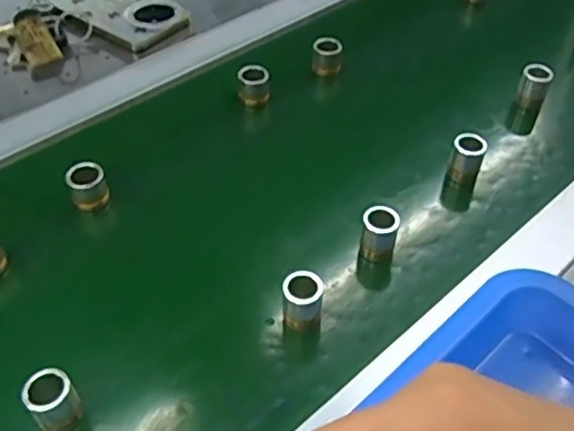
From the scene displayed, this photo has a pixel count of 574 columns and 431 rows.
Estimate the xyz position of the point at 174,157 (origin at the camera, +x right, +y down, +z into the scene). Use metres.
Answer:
(-0.086, -0.044, 0.460)

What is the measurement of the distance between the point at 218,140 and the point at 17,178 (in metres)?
0.150

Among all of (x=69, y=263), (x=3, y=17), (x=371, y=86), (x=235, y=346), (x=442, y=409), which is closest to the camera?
(x=442, y=409)

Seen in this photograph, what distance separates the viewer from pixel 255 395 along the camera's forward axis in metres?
0.335

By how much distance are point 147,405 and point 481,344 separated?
0.632 feet

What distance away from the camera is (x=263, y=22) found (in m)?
0.595

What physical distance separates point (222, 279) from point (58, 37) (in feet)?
1.023

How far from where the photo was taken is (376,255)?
392 mm

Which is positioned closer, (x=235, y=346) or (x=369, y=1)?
(x=235, y=346)

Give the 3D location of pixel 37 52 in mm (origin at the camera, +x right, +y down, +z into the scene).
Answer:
(-221, -144, 534)

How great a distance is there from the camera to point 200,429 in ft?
1.055

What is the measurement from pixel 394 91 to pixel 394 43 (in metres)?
0.073

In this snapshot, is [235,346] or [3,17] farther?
[3,17]

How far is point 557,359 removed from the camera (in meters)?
0.335

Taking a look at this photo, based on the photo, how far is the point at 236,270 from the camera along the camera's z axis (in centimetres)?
39.6

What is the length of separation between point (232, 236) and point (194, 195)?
0.046 metres

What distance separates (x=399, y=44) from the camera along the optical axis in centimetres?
58.6

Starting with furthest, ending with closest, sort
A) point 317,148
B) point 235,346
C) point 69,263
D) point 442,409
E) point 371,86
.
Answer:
point 371,86 > point 317,148 > point 69,263 > point 235,346 > point 442,409

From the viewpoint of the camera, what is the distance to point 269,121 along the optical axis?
50.1cm

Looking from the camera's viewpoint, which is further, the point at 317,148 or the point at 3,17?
the point at 3,17

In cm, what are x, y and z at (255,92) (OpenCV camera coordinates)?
(-2.6, -10.3, 50.1)

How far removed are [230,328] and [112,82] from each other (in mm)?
283

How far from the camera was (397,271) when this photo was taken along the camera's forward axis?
394 mm
